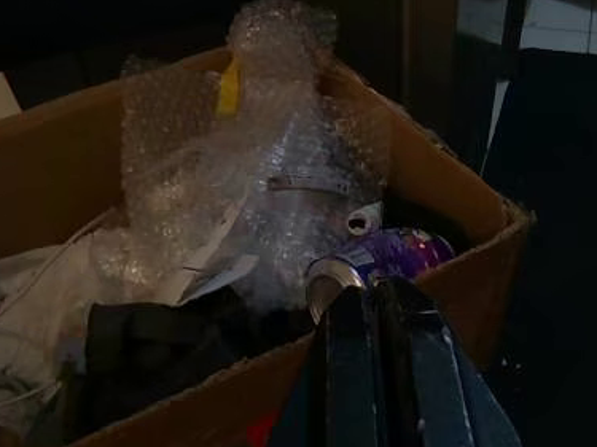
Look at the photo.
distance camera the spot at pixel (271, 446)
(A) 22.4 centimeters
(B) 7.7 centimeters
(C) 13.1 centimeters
B
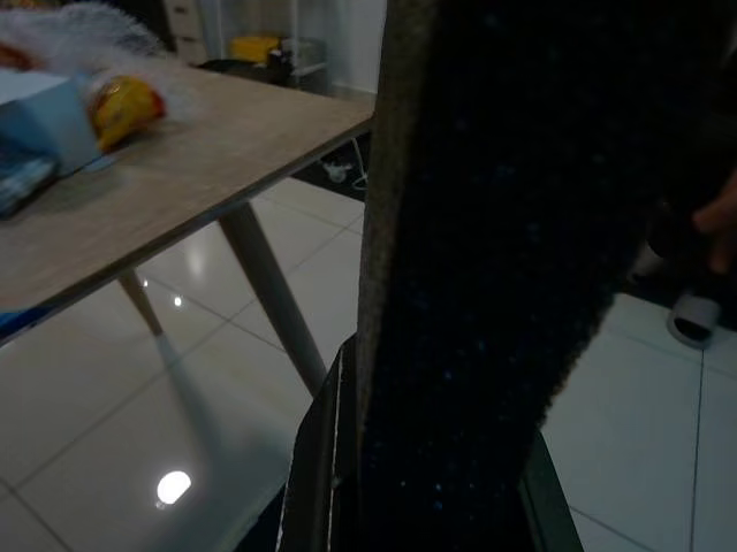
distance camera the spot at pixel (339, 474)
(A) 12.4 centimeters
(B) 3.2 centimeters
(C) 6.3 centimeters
C
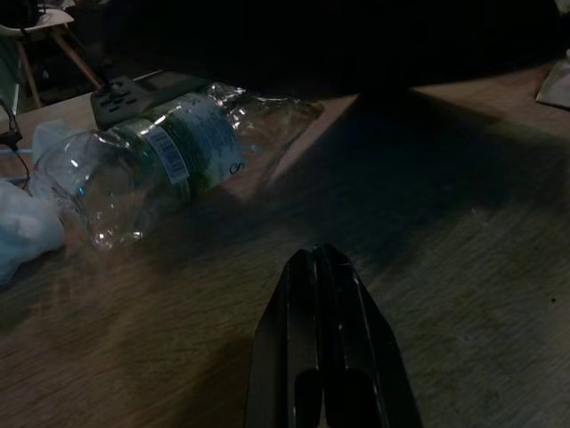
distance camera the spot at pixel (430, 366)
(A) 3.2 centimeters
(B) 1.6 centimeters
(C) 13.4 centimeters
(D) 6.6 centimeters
C
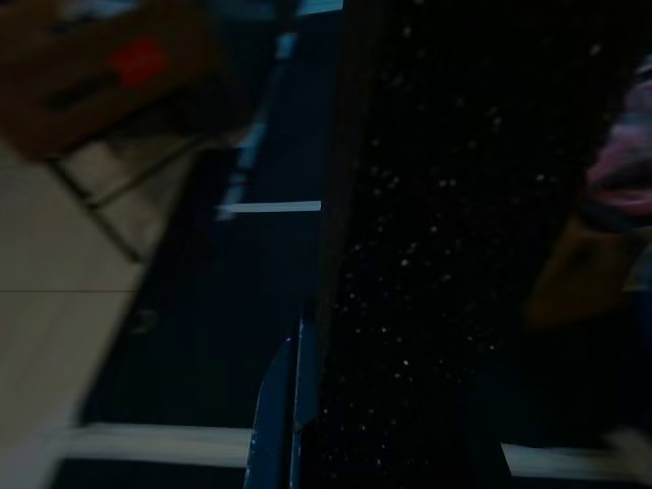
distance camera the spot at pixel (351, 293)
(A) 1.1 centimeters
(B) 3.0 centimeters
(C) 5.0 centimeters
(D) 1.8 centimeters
C
